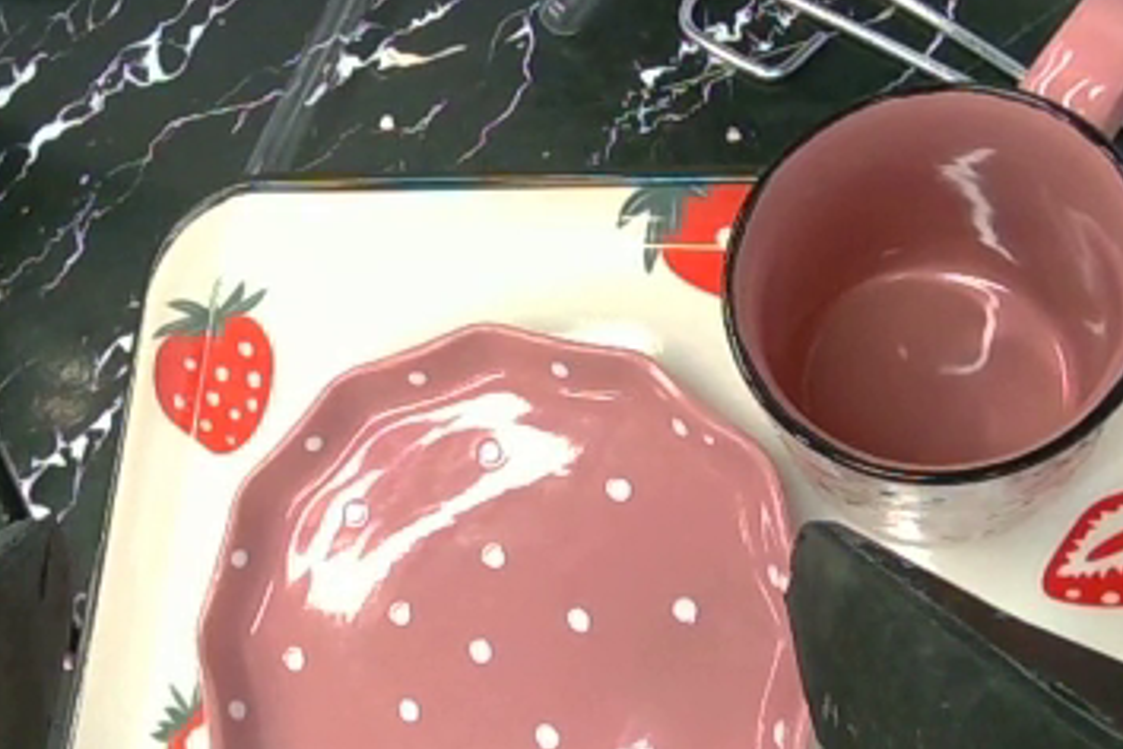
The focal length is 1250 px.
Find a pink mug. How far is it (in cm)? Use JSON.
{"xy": [946, 287], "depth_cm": 35.9}
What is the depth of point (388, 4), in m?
0.469
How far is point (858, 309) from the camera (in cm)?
36.4
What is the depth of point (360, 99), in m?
0.463
